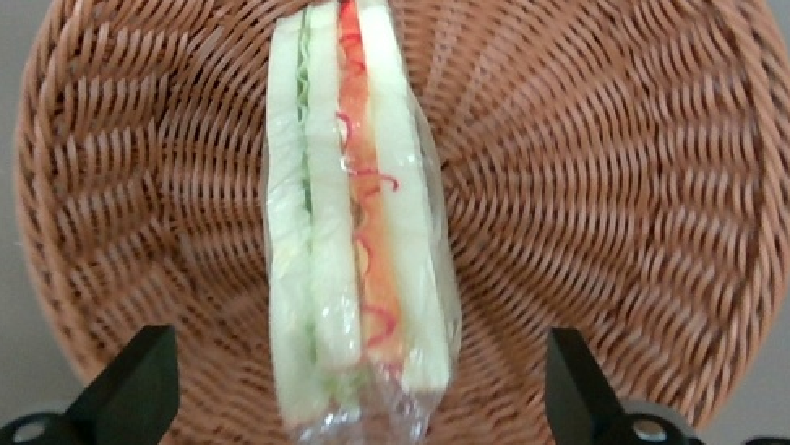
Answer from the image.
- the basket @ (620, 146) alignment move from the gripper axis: 10.2 centimeters to the right; 3.0 centimeters up
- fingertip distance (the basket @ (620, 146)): 15.5 centimeters
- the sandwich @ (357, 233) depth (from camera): 18.4 centimeters
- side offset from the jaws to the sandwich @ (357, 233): 0.4 centimeters to the left
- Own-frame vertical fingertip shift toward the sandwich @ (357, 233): up
